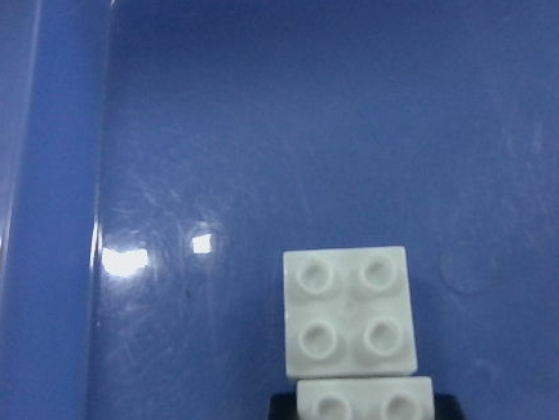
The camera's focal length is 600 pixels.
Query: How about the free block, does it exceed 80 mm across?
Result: No.
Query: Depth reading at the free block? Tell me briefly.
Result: The estimated depth of the free block from the camera is 152 mm.
